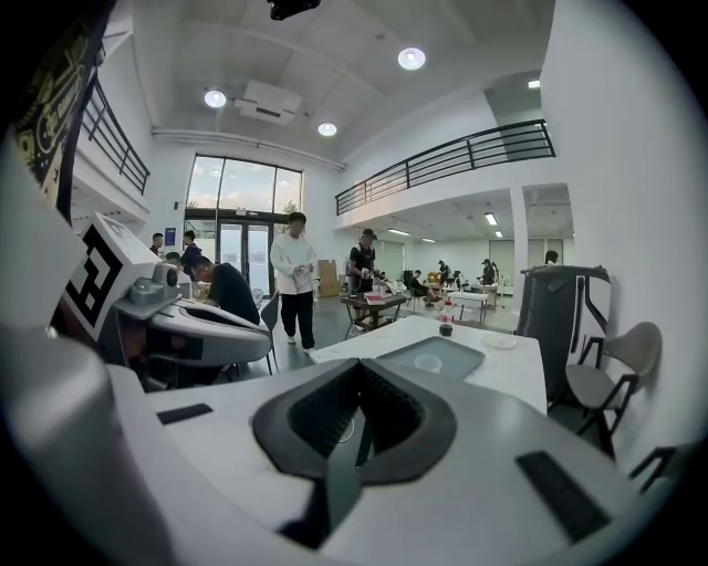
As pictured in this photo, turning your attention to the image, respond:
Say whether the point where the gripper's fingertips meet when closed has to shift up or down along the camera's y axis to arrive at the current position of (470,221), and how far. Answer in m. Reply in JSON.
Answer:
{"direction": "up", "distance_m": 1.751}

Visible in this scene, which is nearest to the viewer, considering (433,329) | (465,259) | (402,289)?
(433,329)

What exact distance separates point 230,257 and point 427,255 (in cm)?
702.1

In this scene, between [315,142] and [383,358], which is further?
[315,142]

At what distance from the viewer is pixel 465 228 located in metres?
4.876

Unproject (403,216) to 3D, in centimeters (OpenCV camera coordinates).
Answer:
(122.3, -179.3, 447.8)

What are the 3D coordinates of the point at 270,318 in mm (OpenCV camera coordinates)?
(-838, 372, 1433)

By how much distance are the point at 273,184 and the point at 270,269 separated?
282.1 centimetres

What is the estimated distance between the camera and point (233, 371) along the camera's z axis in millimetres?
1345

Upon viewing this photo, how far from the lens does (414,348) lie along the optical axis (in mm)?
600

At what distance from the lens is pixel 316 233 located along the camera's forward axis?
5.548m

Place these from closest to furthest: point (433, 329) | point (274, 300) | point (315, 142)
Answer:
point (433, 329) → point (274, 300) → point (315, 142)

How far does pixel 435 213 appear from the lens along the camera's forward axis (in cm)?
404.0

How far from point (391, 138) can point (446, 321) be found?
520.4 centimetres

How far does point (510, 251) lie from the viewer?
4.690 meters

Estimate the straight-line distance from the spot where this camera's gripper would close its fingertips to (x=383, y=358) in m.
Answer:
0.487

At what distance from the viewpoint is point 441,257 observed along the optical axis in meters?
6.446

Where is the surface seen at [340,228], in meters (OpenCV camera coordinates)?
(-0.696, -1.804, 5.710)

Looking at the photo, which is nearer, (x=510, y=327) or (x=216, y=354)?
(x=216, y=354)

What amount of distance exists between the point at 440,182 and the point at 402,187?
1095mm

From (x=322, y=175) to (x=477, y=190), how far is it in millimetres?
5150

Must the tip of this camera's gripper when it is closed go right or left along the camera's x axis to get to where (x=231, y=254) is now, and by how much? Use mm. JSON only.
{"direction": "left", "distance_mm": 3760}

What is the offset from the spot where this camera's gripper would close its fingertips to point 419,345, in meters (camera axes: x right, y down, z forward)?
(0.245, 0.211, 0.512)

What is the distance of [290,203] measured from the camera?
16.919 feet

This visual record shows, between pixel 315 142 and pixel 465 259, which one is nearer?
pixel 315 142

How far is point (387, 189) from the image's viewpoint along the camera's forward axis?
12.829ft

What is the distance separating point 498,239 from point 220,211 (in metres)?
9.188
